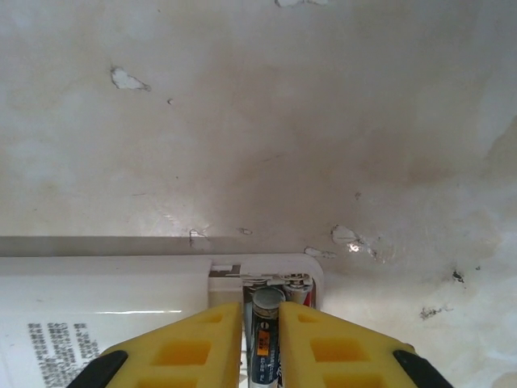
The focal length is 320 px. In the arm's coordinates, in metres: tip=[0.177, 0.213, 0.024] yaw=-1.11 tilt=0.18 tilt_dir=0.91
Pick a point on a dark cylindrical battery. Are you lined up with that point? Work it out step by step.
Dark cylindrical battery: at (264, 344)
Going straight down, the gripper lands at: (261, 315)
Gap right in the picture: about 0.000 m
Gap up in the picture: about -0.010 m
Picture right, in the arm's axes = (cos(yaw), sin(yaw)) = (cos(-1.11), sin(-1.11)) = (0.445, -0.896)
Picture up, in the arm's axes = (-sin(yaw), cos(yaw)) = (0.896, 0.445)
Move = gap right * picture right + gap up * picture up = 0.000 * (0.445, -0.896) + (-0.010) * (0.896, 0.445) = (-0.009, -0.004) m
Goal = tip + move = (0.177, 0.213) + (-0.009, -0.004) = (0.168, 0.209) m
Length of the move = sqrt((-0.009)^2 + (-0.004)^2) = 0.010 m
Lined up (within 0.02 m)? 0.010 < 0.02, so yes
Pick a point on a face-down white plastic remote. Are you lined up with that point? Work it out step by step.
Face-down white plastic remote: at (104, 299)
Going straight down, the gripper lands at: (261, 315)
Gap right in the picture: about -0.048 m
Gap up in the picture: about 0.004 m
Picture right, in the arm's axes = (cos(yaw), sin(yaw)) = (cos(-1.11), sin(-1.11)) = (0.445, -0.896)
Picture up, in the arm's axes = (-sin(yaw), cos(yaw)) = (0.896, 0.445)
Move = gap right * picture right + gap up * picture up = -0.048 * (0.445, -0.896) + 0.004 * (0.896, 0.445) = (-0.018, 0.045) m
Goal = tip + move = (0.177, 0.213) + (-0.018, 0.045) = (0.159, 0.258) m
Length of the move = sqrt((-0.018)^2 + 0.045^2) = 0.048 m
Lined up (within 0.02 m)? 0.048 >= 0.02, so no
